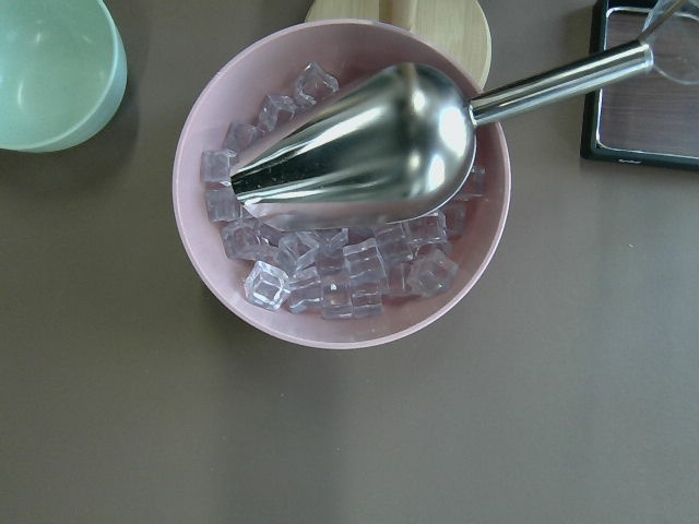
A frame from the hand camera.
Q: Estimate how far pixel (x=577, y=173) lies from pixel (x=388, y=357) in the physical scene. No need to be exact.
A: 8 in
Q: Say the depth of pixel (x=55, y=357). No need to be exact.
A: 15 in
Q: Depth reading at pixel (x=283, y=476)? No need to be exact.
A: 15 in
Q: Range to pixel (x=508, y=187)? No need to be exact.
A: 12 in
Q: Where along the depth axis is pixel (x=35, y=96), counting from the camera? No need to be exact.
A: 16 in
Q: Given 30 in, is pixel (x=577, y=173) nearer the camera than that? (Y/N)
A: Y
